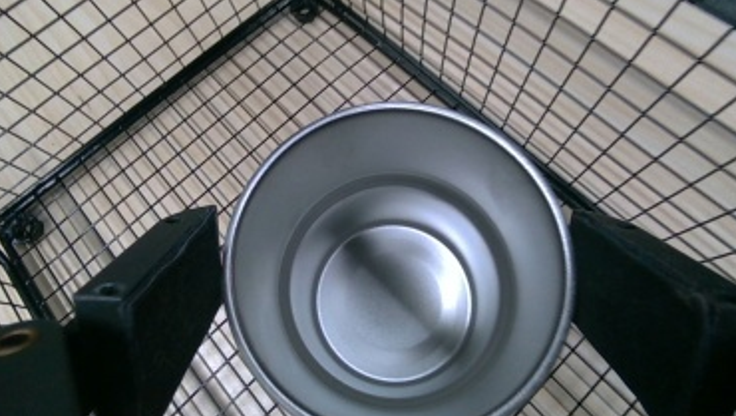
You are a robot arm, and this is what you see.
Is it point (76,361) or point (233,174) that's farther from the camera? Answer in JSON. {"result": "point (233,174)"}
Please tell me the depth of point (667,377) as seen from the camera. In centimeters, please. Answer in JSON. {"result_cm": 6.9}
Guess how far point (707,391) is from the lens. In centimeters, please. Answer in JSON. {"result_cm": 6.4}
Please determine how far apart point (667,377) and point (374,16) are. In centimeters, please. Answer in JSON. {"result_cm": 20.0}
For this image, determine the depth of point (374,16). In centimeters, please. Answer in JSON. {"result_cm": 22.0}
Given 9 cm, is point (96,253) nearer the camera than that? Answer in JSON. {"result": false}
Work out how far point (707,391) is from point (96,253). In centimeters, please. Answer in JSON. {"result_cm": 21.9}
